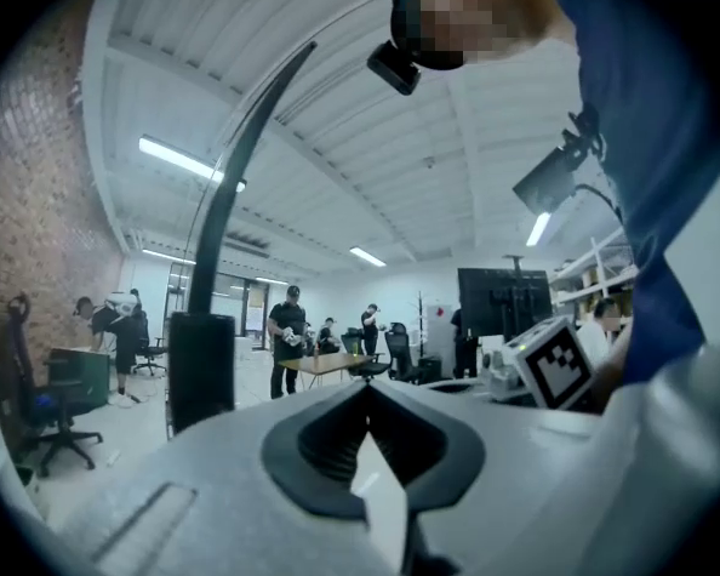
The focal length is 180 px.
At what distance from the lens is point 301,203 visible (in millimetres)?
2197

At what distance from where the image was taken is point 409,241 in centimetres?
336.9

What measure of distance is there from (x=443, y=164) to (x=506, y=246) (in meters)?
2.492

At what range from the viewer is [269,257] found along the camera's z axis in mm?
3807

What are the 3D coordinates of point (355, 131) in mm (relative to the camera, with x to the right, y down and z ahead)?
(-30, -1315, 1263)

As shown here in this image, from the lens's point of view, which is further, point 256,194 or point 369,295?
point 369,295

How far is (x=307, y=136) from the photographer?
1275 millimetres

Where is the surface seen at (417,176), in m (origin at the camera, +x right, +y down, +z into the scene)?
(0.625, -1.211, 1.764)

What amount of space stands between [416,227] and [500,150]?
166.1cm

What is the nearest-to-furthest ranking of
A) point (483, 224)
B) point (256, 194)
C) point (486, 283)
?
point (486, 283) → point (256, 194) → point (483, 224)

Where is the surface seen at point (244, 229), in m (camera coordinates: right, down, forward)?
(-1.900, -0.970, 2.633)

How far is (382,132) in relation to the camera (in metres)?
1.270

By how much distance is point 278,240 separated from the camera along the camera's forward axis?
10.147 feet

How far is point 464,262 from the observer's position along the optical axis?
3.198 meters

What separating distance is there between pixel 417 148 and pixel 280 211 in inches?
74.58

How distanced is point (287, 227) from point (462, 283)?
2601mm

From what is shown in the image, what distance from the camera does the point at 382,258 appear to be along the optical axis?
12.785ft

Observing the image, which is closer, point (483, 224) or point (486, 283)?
point (486, 283)

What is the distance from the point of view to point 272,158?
1.457 meters

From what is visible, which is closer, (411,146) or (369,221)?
(411,146)

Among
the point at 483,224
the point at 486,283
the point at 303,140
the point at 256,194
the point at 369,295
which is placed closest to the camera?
the point at 303,140

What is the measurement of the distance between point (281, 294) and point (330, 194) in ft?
9.565

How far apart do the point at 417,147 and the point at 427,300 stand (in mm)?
2539
